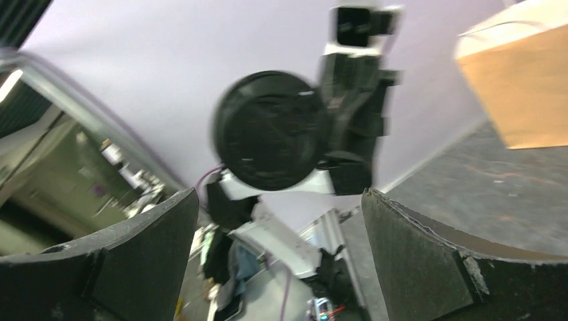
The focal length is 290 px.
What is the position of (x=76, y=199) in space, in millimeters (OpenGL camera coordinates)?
(-3480, -645, -4852)

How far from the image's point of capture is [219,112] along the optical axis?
0.659 feet

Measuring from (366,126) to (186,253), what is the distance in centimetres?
20.7

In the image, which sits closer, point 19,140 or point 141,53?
point 141,53

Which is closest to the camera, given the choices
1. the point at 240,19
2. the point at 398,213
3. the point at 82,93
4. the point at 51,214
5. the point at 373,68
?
the point at 398,213

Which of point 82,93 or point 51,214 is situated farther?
point 51,214

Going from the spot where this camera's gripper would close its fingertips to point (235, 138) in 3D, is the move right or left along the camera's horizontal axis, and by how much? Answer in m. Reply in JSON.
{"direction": "left", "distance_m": 0.031}

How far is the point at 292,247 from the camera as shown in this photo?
0.59m

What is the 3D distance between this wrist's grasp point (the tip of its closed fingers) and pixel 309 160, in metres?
0.07

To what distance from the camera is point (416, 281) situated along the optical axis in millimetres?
90

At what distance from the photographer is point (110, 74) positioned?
74.5 cm

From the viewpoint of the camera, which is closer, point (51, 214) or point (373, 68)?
point (373, 68)

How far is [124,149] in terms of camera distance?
2.648ft

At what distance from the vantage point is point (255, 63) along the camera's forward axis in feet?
2.43

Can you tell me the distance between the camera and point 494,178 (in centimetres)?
63.1

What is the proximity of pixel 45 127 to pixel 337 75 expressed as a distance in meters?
5.72

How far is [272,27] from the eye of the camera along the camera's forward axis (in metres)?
0.70

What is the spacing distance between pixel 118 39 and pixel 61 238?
5730 mm

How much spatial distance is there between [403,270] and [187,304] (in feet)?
10.85

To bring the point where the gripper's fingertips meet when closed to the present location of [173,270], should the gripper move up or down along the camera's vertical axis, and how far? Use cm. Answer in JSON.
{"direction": "down", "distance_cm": 2.7}

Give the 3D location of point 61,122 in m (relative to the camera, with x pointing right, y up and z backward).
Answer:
(-3.484, 0.622, -4.517)

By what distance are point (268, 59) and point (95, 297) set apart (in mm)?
733

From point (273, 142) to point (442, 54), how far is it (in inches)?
29.09

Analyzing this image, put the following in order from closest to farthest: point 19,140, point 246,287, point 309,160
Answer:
1. point 309,160
2. point 246,287
3. point 19,140

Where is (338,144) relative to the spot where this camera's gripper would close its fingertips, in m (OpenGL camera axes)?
(0.043, 0.030, -0.066)

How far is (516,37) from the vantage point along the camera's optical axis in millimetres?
467

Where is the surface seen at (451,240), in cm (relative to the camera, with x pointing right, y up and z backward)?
(4.7, -2.2, -8.1)
